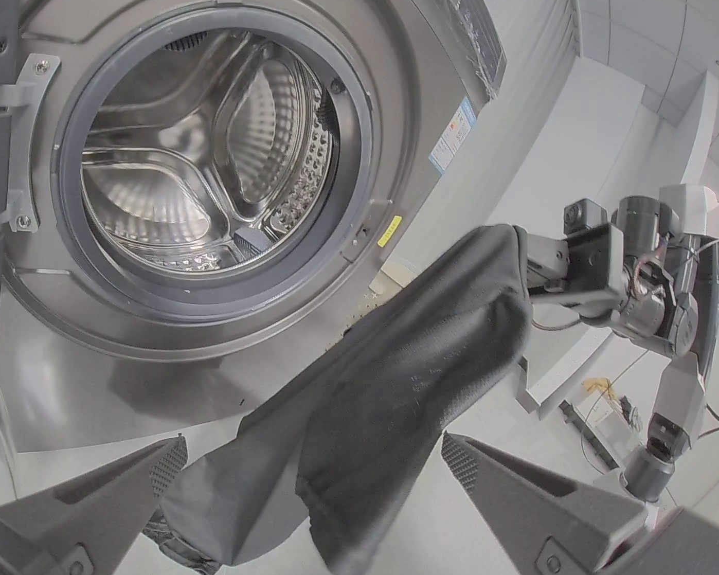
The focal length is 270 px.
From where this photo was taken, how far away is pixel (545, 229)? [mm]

roughly 2128 mm

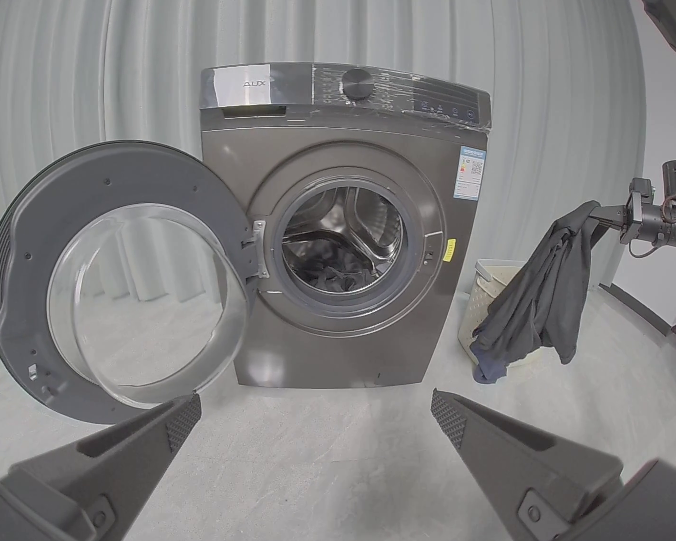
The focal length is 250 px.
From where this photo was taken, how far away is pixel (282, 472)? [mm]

roughly 484 mm

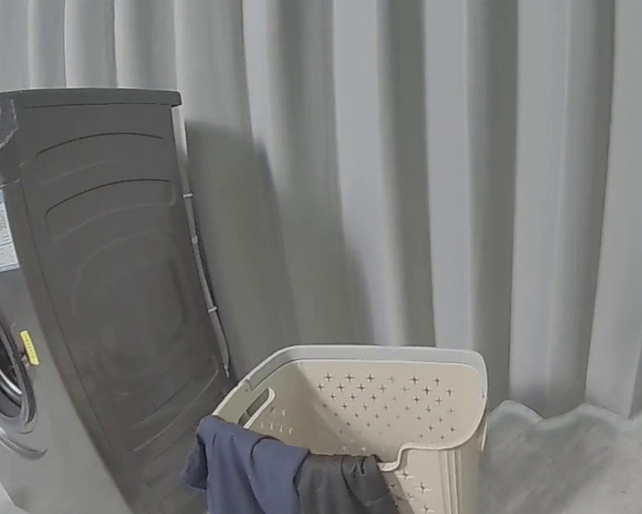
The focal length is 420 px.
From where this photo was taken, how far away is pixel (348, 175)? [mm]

roughly 1006 mm

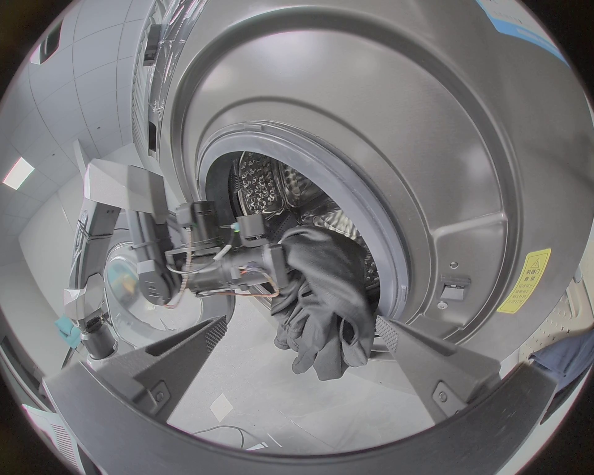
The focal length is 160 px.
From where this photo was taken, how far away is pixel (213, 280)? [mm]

roughly 185 mm

